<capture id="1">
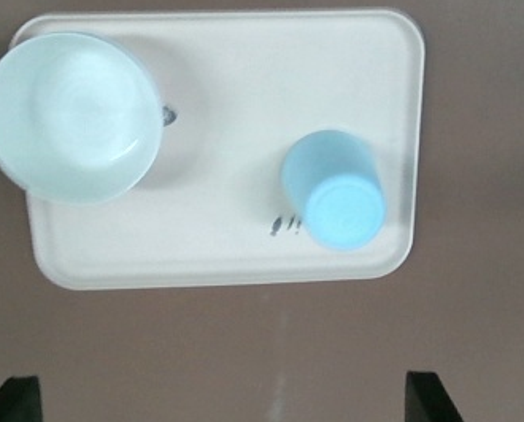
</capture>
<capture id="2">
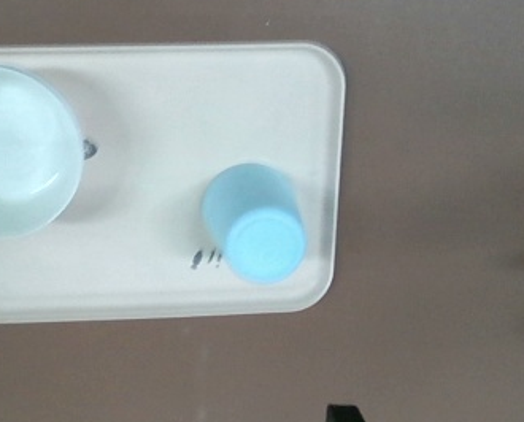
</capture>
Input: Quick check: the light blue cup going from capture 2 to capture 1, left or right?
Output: right
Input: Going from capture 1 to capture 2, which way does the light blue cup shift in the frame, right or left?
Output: left
